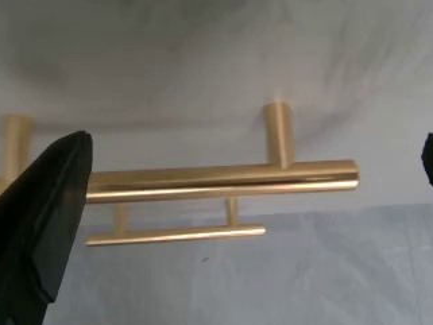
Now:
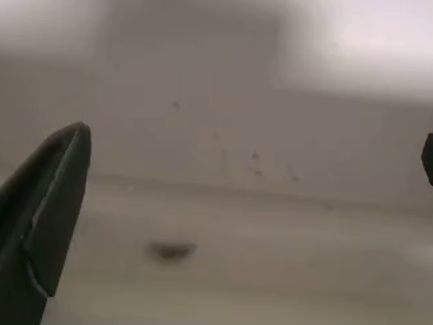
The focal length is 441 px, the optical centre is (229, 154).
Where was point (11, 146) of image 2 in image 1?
out of view
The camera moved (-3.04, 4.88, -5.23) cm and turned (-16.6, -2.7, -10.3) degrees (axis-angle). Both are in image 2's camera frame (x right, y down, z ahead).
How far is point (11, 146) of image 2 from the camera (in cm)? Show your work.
Same point in image 1: out of view, so can't triangulate
Estimated depth ≈ 28.5 cm
